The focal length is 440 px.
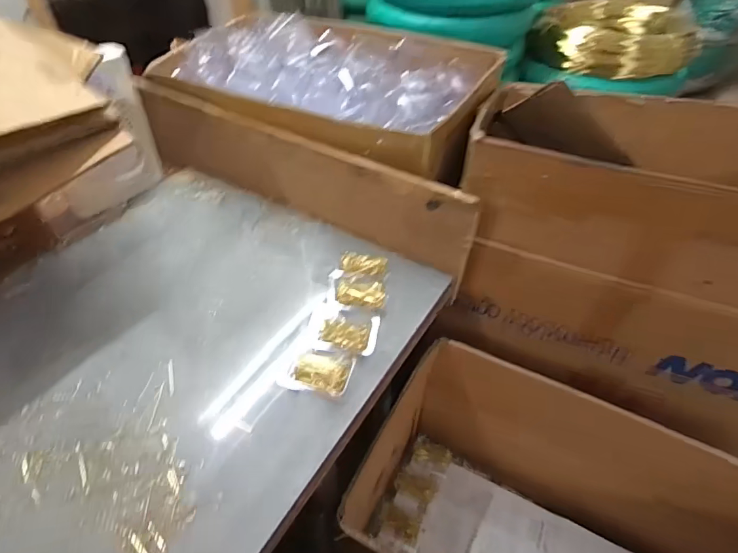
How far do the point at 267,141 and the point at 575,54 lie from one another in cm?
110.8

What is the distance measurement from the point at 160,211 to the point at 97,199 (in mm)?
154

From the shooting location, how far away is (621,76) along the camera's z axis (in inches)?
55.10

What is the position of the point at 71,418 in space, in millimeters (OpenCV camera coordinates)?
(-371, 177, 507)

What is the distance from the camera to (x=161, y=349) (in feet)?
1.926

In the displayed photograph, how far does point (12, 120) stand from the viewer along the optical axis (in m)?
0.482

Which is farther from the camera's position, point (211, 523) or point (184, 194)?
point (184, 194)

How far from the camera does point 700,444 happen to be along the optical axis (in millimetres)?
617

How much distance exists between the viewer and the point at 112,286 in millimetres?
664

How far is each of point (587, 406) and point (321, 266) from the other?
1.482 ft

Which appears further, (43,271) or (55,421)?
(43,271)

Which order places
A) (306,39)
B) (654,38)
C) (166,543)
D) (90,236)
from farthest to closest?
(654,38), (306,39), (90,236), (166,543)

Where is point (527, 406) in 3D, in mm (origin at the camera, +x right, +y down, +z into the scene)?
(256, 216, 757)

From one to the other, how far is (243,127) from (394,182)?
0.319 m

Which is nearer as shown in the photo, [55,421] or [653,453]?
[55,421]

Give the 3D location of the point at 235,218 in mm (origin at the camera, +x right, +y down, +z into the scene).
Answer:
(-254, -109, 813)

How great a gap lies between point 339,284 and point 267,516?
0.337 metres

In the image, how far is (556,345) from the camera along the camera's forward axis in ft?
2.540

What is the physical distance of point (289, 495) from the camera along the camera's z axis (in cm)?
47.2

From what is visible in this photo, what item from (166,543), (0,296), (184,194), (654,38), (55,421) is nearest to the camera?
(166,543)

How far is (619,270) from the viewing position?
65.3 centimetres

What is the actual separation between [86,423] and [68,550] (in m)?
0.143

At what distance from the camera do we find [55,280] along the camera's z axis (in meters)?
0.669
